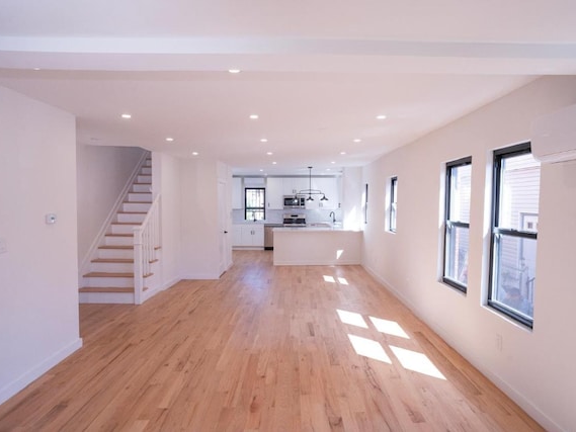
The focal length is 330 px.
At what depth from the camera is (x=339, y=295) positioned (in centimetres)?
545

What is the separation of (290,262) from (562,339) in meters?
6.36

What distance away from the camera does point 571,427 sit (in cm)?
196

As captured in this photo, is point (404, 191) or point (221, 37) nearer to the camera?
point (221, 37)

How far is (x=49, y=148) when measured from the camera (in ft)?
10.3

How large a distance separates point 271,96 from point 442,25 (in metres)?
1.46

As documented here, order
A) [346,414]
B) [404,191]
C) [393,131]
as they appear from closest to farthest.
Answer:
1. [346,414]
2. [393,131]
3. [404,191]

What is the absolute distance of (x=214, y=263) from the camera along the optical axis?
6.75 meters

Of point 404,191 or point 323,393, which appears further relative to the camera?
point 404,191

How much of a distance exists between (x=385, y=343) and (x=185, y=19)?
135 inches

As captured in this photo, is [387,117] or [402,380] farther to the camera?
[387,117]

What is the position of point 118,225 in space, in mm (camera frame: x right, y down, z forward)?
(-3148, 171, 6305)

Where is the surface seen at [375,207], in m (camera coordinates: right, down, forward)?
(1.84, -0.17, 6.91)

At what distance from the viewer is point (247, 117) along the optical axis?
3.43 metres

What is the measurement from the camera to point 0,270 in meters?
2.62

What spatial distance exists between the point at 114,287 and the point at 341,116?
14.4 feet

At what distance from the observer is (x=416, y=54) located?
173 centimetres

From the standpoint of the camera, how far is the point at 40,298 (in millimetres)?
3040

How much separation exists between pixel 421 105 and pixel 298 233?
5.47m

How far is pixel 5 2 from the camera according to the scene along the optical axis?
1.48 metres

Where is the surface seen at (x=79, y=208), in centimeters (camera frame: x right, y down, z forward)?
(-338, -11, 551)

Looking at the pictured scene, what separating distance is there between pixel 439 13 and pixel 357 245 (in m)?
6.96

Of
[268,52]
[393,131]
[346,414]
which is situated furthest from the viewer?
[393,131]
